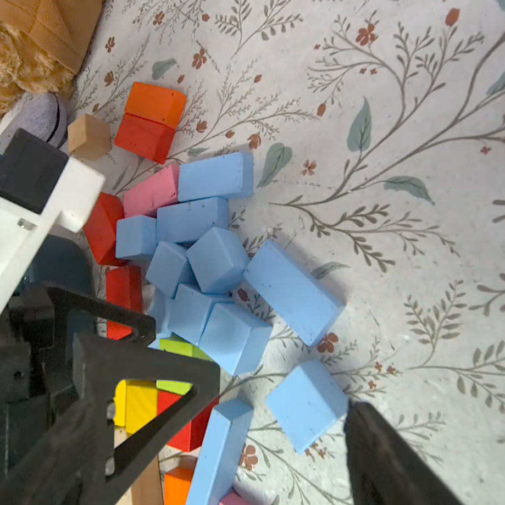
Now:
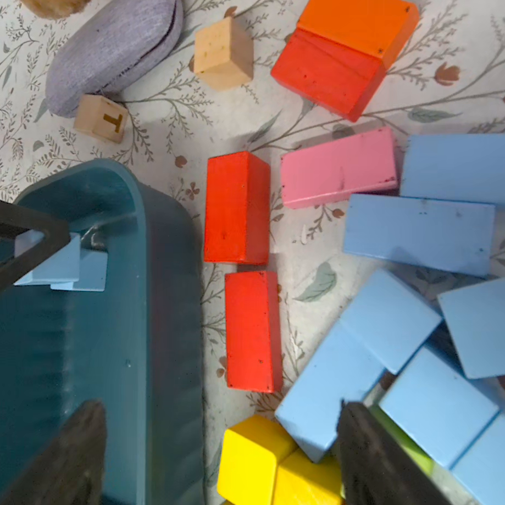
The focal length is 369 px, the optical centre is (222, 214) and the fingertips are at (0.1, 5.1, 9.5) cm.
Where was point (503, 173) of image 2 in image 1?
[217, 179]
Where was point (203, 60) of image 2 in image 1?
[72, 143]
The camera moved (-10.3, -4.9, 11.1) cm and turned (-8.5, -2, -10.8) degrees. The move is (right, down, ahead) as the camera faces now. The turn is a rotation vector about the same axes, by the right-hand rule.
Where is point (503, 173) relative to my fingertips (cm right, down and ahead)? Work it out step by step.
Same point in image 1: (217, 179)
Lens distortion: small
With the camera's turn undone = (217, 179) rotated by (8.5, 2, 10.8) degrees = (242, 124)
Disparity in x = 242 - 503 = -261 px
Pixels from centre = 242 - 222 = 20 px
Depth = (focal length × move right - pixels from centre × move ahead) / disparity = (369 × (-10.3) - 20 × 11.1) / (-261) = (-3800.7 - 222) / (-261) = -4022.7 / (-261) = 15.4 cm
Right of the camera = (x - centre x) × depth / focal length = (503 - 222) × 15.4 / 369 = 11.7 cm
Down from the camera = (y - centre y) × depth / focal length = (173 - 214) × 15.4 / 369 = -1.7 cm
From the fingertips = (right, down, depth) - fingertips = (11.7, -1.7, 15.4) - (0.1, 5.1, 9.5) = (11.6, -6.8, 5.9) cm
If I closed now, would that point be between the fingertips? no
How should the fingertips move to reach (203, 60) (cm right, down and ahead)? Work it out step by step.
Same point in image 1: (72, 143)
Lens distortion: small
With the camera's turn undone = (72, 143) rotated by (8.5, 2, 10.8) degrees = (102, 59)
Disparity in x = 102 - 203 = -101 px
Pixels from centre = 102 - 222 = -120 px
Depth = (focal length × move right - pixels from centre × move ahead) / disparity = (369 × (-10.3) - (-120) × 11.1) / (-101) = (-3800.7 - (-1332)) / (-101) = -2468.7 / (-101) = 24.4 cm
Right of the camera ≈ -1.3 cm
Down from the camera ≈ -9.5 cm
From the fingertips = (right, down, depth) - fingertips = (-1.3, -9.5, 24.4) - (0.1, 5.1, 9.5) = (-1.4, -14.6, 14.9) cm
If I closed now, would that point be between the fingertips? no
